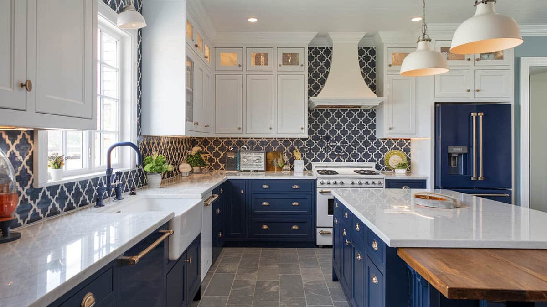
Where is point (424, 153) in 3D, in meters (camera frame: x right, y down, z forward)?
(1.99, 0.01, 4.12)

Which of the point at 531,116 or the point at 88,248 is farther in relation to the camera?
the point at 531,116

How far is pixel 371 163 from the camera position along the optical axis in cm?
461

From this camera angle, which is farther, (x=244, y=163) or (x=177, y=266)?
(x=244, y=163)

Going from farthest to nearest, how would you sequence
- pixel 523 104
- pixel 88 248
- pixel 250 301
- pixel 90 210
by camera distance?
pixel 523 104 → pixel 250 301 → pixel 90 210 → pixel 88 248

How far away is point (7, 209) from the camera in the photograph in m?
1.32

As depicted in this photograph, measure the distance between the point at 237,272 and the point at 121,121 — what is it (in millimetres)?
1854

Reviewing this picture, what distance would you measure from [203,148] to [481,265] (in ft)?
12.9

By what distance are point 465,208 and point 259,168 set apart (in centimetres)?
284

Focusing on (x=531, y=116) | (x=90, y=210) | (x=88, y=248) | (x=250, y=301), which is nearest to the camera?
(x=88, y=248)

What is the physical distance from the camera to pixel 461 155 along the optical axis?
152 inches

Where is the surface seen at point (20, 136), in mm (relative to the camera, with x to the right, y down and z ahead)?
(-1313, -90, 1624)

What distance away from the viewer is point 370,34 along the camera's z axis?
14.1 ft

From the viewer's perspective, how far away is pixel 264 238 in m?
4.03

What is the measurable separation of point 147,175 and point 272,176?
1616mm

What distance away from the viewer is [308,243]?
4.05m

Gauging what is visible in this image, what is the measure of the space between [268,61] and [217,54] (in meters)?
0.71

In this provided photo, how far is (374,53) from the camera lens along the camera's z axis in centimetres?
461

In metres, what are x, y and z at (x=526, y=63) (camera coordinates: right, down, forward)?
(3.21, -1.14, 3.97)

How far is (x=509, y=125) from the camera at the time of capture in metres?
3.79

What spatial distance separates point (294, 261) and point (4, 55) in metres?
3.16

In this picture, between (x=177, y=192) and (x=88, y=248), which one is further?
(x=177, y=192)

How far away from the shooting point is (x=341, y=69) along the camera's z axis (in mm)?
4281
